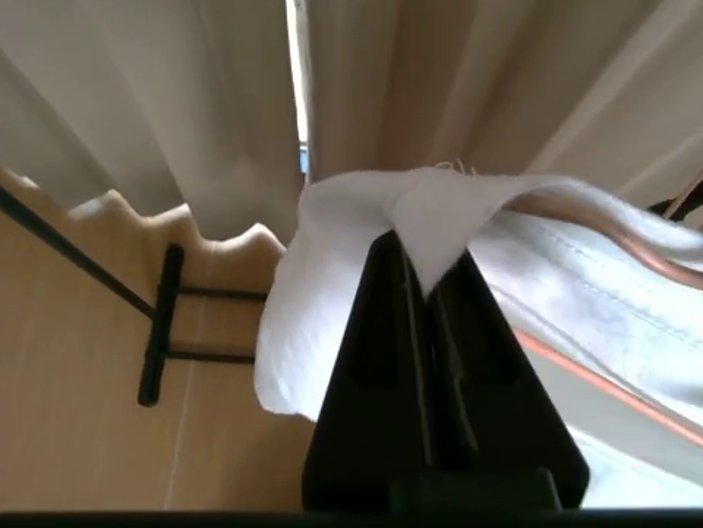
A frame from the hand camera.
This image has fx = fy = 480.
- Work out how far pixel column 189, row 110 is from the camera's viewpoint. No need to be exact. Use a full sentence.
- From the lens, pixel column 189, row 110 is about 34 inches away.
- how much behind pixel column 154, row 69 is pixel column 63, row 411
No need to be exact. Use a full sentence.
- From the camera, pixel column 63, row 411 is more distant than pixel column 154, row 69 by 15 inches.
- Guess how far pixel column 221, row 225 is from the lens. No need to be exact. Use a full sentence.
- The camera is separated from pixel column 221, row 225 by 50 inches.
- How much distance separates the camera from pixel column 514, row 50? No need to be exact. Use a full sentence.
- The camera sees pixel column 514, row 50 at a depth of 27 inches.
